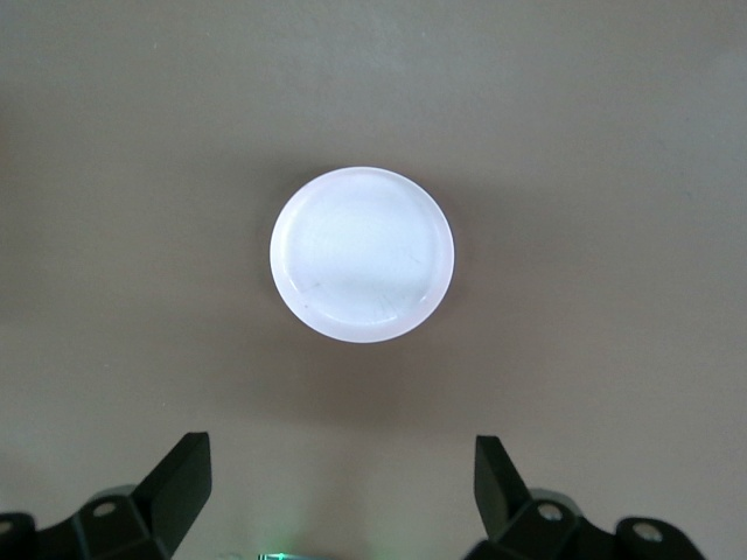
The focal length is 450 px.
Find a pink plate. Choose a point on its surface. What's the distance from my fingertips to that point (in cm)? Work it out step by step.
Where the fingertips would meet: at (346, 446), depth ≈ 16.4 cm
Pink plate: at (362, 254), depth ≈ 46.9 cm
Forward = object depth - fingertip depth = 46.9 - 16.4 = 30.5 cm
Right of the fingertips ≈ -0.4 cm
Down from the fingertips ≈ -8.8 cm
Total distance = sqrt(forward^2 + right^2 + down^2) = sqrt(30.5^2 + (-0.4)^2 + (-8.8)^2) = 31.7 cm
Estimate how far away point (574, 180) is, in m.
0.45
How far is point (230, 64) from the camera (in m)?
0.41
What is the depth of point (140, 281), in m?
0.48
